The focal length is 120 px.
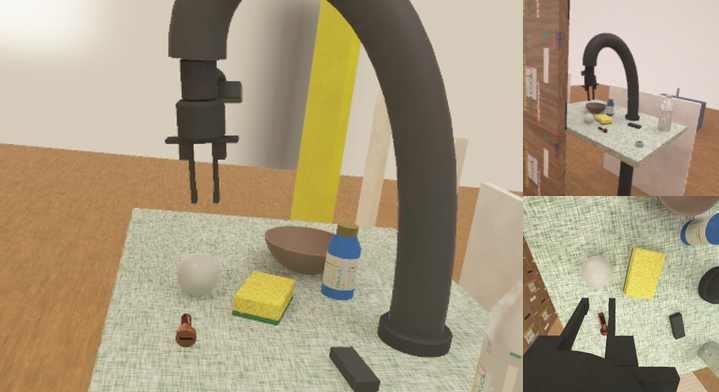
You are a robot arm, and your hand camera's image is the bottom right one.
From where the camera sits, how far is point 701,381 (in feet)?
5.697

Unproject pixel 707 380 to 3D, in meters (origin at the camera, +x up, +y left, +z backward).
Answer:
(-1.155, -1.153, -1.750)

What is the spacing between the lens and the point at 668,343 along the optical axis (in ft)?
1.162

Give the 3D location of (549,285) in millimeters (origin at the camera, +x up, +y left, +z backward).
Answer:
(18, 143, -240)

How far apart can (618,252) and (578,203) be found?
0.106m

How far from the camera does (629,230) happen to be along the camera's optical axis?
9.12 inches

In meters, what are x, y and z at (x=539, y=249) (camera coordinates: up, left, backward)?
(0.081, 0.148, -0.214)

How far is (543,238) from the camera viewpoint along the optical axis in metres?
0.209

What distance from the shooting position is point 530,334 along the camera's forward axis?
0.618 meters

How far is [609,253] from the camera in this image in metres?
0.240

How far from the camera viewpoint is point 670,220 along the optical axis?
239 millimetres

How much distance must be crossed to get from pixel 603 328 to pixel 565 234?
0.672 feet

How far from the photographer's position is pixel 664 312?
314 millimetres

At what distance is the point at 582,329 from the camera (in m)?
0.289

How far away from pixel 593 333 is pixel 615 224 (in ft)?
0.798

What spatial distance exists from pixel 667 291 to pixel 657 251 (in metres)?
0.098
